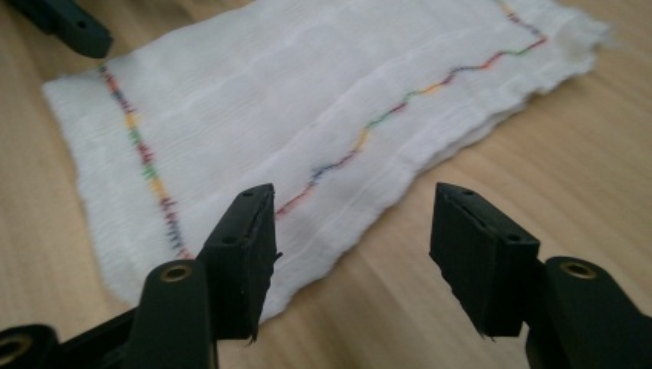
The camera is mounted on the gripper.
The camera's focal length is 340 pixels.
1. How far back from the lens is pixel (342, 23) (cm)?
19.9 cm
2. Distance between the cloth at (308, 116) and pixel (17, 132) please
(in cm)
13.8 cm
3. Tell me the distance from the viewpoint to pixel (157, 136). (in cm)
15.8 cm
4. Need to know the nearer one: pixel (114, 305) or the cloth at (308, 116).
pixel (114, 305)
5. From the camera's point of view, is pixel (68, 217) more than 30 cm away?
no
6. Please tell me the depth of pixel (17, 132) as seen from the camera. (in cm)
15.8 cm
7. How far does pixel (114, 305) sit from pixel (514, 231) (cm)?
13.2 cm
